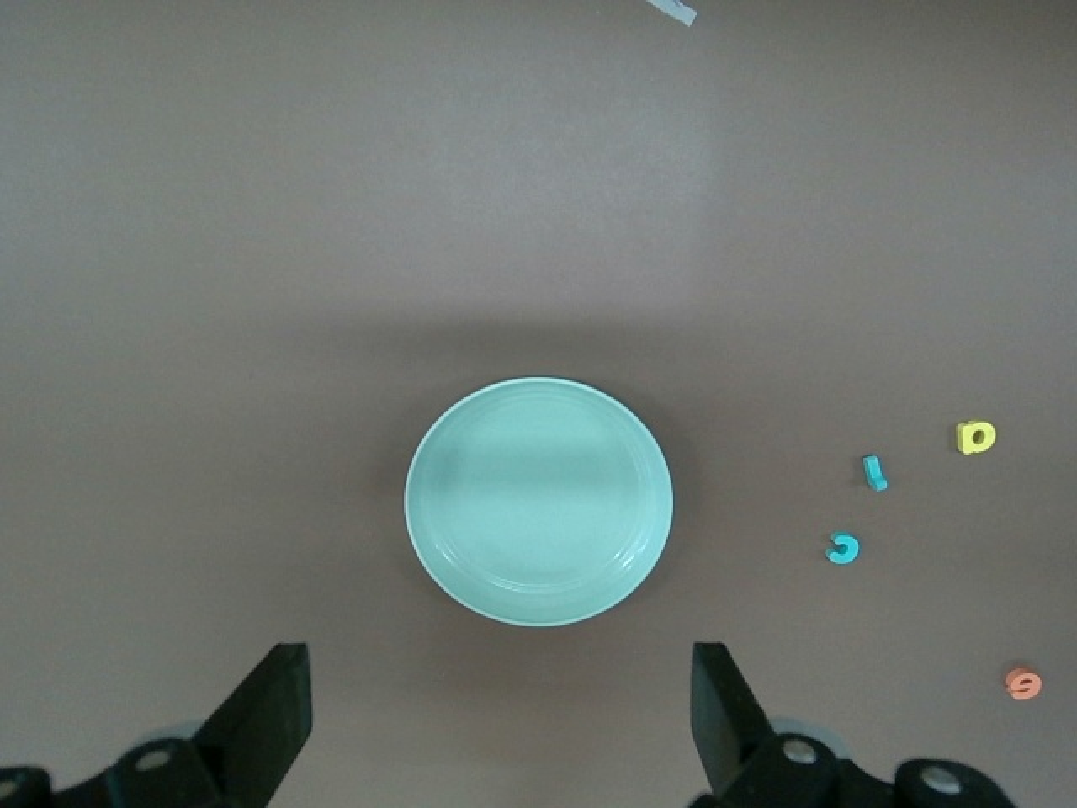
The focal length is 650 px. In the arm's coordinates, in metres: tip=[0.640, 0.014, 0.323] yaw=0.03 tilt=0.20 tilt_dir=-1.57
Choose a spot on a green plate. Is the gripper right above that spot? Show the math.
Green plate: at (541, 489)
Going straight down, the gripper lands at: (530, 378)
Error right in the image ≈ 0.005 m
Error up in the image ≈ -0.090 m
Image right, in the arm's axes = (cos(yaw), sin(yaw)) = (cos(0.03), sin(0.03)) = (1.000, 0.030)
Image up, in the arm's axes = (-sin(yaw), cos(yaw)) = (-0.030, 1.000)
Move = error right * image right + error up * image up = 0.005 * (1.000, 0.030) + (-0.090) * (-0.030, 1.000) = (0.008, -0.090) m
Target = tip + move = (0.640, 0.014) + (0.008, -0.090) = (0.648, -0.076) m
Length of the move = sqrt(0.008^2 + (-0.090)^2) = 0.090 m
Lined up (within 0.02 m)? 0.090 >= 0.02, so no
